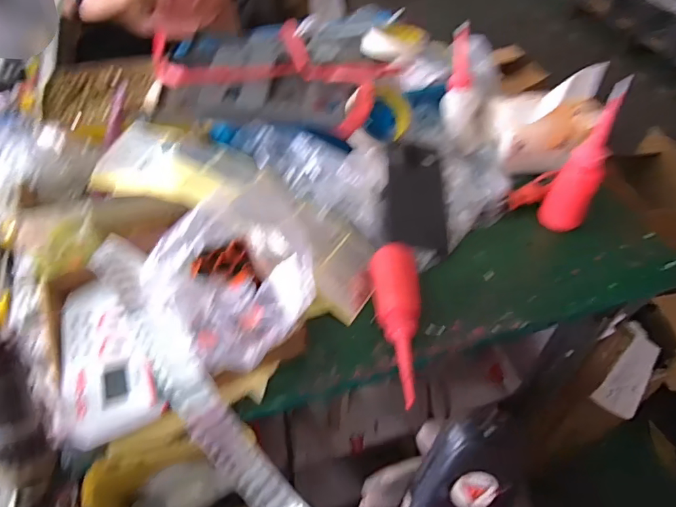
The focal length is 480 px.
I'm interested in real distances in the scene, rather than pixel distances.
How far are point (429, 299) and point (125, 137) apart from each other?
0.43 meters

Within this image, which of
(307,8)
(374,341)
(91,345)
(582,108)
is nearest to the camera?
(91,345)

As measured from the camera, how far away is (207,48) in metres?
0.75

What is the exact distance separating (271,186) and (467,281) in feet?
0.82

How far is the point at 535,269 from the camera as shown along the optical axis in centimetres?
57.8

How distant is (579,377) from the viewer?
790mm

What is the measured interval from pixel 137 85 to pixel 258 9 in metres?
1.22

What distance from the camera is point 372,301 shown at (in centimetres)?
51.4

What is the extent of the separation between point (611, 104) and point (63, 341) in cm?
58.8

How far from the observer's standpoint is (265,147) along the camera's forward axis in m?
0.58

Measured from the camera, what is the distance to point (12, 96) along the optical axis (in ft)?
2.95

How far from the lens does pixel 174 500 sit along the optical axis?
1.665 feet

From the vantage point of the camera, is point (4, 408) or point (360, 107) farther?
point (360, 107)

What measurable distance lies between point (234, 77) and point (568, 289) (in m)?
0.49

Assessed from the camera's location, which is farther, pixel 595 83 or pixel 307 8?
pixel 307 8

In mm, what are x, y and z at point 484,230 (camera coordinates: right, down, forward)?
(181, -29, 613)

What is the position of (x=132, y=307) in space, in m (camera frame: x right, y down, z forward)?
(-0.191, 0.050, 0.441)

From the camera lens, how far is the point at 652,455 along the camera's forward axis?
1208 millimetres

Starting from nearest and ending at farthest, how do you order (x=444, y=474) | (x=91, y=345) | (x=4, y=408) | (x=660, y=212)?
(x=444, y=474), (x=4, y=408), (x=91, y=345), (x=660, y=212)

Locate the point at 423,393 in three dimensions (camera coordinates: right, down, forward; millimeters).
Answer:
(143, 238, 829)

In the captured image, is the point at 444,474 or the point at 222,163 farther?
the point at 222,163

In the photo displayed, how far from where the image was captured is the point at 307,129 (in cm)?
59.2

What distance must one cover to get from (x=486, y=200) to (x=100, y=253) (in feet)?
1.49
